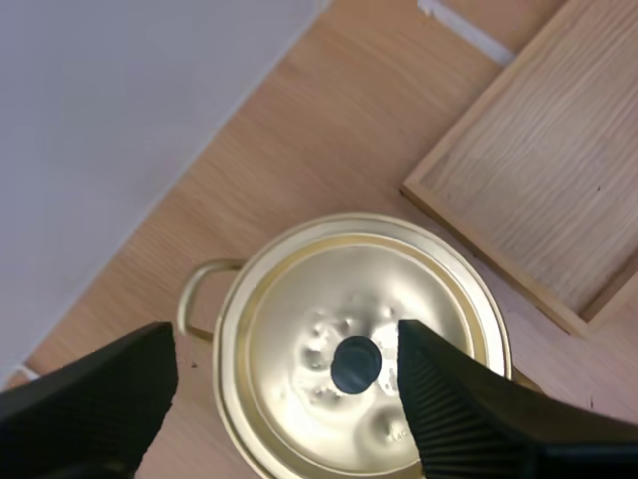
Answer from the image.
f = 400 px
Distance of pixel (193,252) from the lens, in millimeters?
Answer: 332 mm.
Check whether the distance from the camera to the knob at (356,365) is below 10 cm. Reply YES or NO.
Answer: NO.
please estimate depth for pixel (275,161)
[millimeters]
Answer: 327 mm.
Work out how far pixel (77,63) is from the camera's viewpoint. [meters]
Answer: 0.196 m.
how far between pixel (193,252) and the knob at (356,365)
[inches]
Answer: 7.4 in.
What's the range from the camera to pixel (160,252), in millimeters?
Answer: 337 mm.
